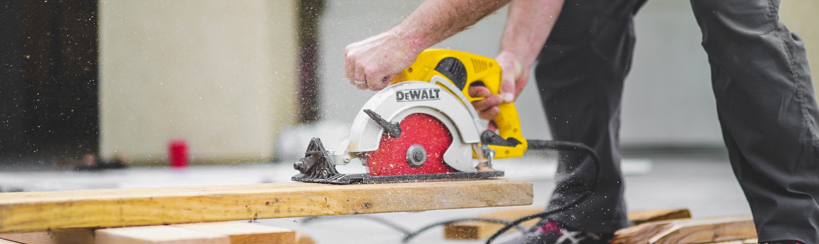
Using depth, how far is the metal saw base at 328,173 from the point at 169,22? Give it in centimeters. 38.1
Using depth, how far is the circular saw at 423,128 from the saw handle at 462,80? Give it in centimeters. 11.2
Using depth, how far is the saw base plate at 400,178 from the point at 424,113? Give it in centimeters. 10.9
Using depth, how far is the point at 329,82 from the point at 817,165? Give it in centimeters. 75.1
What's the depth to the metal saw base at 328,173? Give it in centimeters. 135.8
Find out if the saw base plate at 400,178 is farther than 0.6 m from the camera yes
